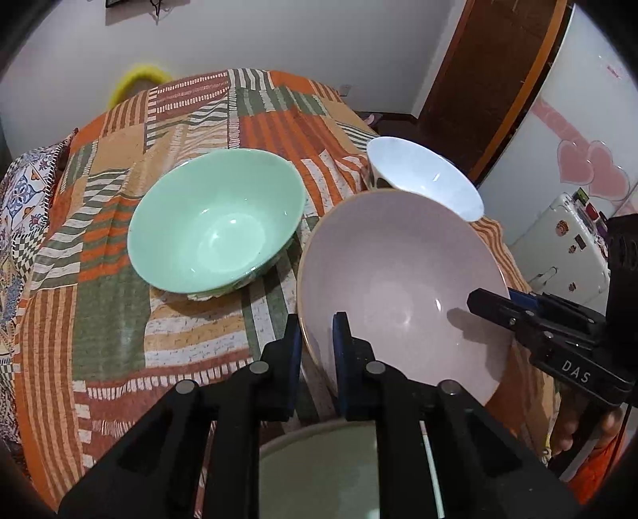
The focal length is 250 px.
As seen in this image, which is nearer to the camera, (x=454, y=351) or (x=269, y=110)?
(x=454, y=351)

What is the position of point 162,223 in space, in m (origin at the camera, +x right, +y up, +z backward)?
(-0.132, 0.029, -0.174)

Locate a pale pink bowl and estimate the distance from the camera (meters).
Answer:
(398, 287), 0.176 meters

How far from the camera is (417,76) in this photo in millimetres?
1548

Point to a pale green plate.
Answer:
(319, 471)

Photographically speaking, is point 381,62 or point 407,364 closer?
point 407,364

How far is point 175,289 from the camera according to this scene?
126 mm

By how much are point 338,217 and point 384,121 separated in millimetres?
2097

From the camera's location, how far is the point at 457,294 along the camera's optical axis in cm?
16.9

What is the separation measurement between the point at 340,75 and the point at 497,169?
3.745 feet

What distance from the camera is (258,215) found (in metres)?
0.210

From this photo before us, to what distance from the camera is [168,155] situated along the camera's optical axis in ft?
0.959

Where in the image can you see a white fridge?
(565,246)

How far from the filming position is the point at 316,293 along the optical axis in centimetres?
13.3

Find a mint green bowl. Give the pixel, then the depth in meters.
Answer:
(215, 224), 0.207 meters

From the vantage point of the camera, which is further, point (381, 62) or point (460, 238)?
point (381, 62)

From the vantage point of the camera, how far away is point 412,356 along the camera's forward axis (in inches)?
6.00

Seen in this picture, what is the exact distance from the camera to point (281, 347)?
9.4 cm

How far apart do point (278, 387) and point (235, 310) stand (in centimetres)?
10.0

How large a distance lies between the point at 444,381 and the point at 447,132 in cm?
219.3

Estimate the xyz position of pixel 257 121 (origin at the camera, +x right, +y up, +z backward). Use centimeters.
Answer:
(-10.3, 22.8, -35.3)
